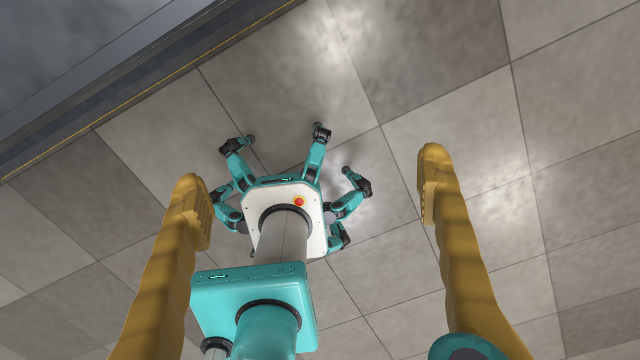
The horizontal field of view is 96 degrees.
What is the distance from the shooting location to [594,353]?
221.8 cm

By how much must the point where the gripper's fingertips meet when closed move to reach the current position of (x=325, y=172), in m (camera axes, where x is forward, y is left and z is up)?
(1.290, -0.033, 0.039)

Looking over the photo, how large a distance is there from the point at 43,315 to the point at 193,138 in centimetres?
175.3

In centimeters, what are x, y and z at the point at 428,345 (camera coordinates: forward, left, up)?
(214.1, -80.4, -122.7)

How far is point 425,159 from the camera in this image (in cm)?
15.4

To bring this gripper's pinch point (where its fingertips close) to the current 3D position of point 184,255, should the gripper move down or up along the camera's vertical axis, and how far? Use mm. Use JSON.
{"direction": "down", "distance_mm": 32}

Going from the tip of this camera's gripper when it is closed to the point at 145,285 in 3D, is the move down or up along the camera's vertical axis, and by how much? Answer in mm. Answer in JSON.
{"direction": "down", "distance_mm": 36}

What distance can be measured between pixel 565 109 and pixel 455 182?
164.3cm

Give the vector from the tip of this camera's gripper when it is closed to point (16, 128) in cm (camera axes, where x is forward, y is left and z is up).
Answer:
(23.7, 43.0, 7.4)

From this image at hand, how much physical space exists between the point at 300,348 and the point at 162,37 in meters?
0.77

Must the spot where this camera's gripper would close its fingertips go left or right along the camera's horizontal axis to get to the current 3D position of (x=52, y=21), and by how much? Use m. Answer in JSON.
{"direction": "left", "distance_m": 0.346}

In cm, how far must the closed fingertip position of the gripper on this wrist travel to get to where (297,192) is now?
86.7

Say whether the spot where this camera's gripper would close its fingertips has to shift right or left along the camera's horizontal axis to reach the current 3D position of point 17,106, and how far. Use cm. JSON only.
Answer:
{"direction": "left", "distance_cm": 41.3}

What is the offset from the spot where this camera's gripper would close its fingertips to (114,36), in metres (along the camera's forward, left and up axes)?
(0.211, 0.271, 0.193)

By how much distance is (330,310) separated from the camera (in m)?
1.95

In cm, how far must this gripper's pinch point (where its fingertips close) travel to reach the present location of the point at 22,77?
50.0

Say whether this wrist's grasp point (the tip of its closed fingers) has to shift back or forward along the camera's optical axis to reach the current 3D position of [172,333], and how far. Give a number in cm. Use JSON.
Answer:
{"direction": "back", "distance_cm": 8.3}

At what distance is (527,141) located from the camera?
4.610 ft

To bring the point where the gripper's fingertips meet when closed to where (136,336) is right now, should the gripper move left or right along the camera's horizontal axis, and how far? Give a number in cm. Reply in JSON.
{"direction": "left", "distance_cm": 4.8}

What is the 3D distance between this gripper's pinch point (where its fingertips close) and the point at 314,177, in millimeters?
868
